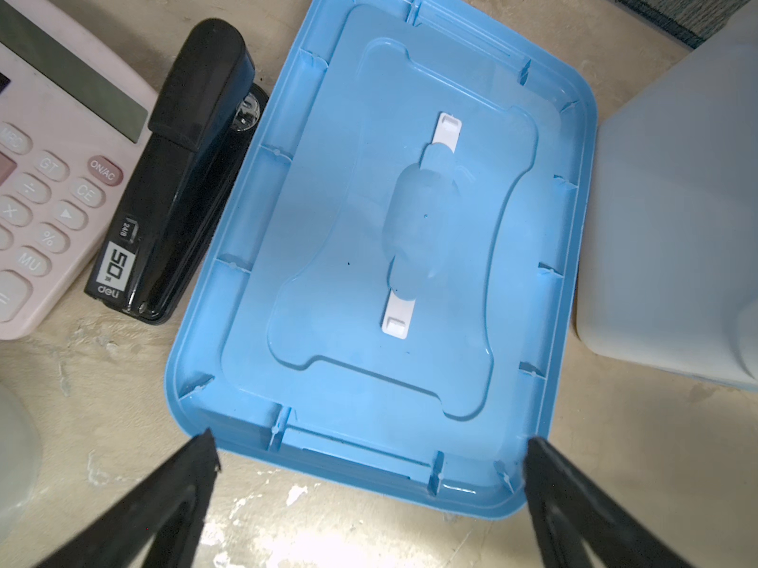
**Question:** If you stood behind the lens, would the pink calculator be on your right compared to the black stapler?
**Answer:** no

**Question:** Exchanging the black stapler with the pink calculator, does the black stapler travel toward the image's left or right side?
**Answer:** left

